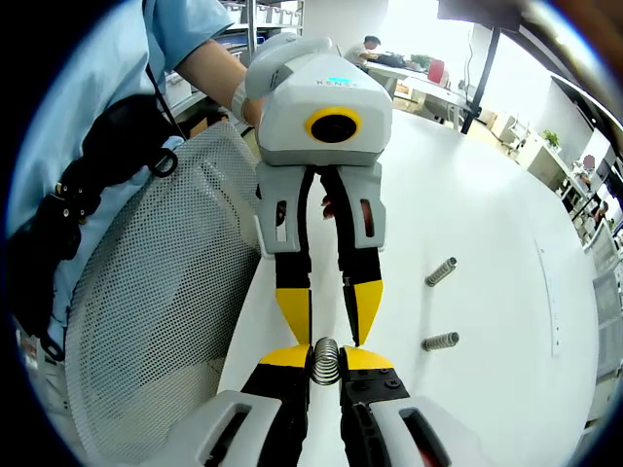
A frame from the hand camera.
(1) Along the viewing direction, how far away is the spring @ (326, 361)? Give it in cm.
Solution: Approximately 9.6 cm
(2) How far is pixel (372, 95) from where the picture was taken? Give it in cm.
Solution: Approximately 7.4 cm
(3) What's the additional depth of pixel (334, 271) compared with pixel (260, 320)? Give it in cm.
Solution: Approximately 3.6 cm
(4) Now find how far the spring @ (326, 361) is from pixel (304, 86). Give it in cm.
Solution: Approximately 13.3 cm
